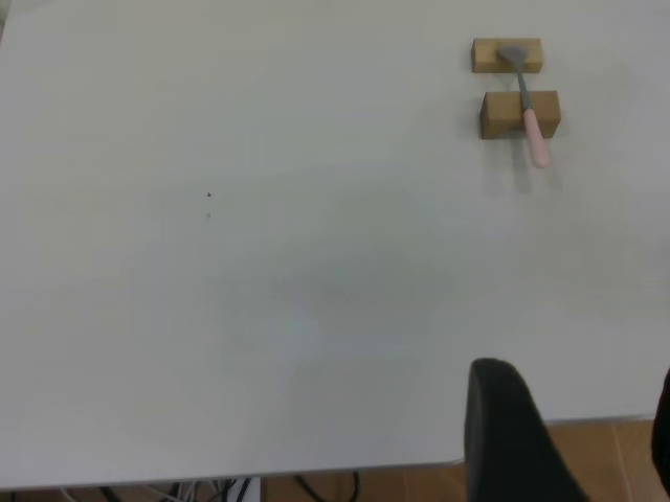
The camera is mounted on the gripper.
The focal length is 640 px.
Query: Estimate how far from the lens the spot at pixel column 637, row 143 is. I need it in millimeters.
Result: 561 mm.
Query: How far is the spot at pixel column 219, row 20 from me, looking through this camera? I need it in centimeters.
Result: 64 cm.
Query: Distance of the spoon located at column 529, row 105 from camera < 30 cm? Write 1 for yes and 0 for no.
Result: 0
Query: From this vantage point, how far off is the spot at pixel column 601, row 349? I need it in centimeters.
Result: 48 cm.
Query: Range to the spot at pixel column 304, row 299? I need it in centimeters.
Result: 51 cm.
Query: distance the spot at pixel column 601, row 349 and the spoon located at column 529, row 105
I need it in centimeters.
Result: 21 cm.
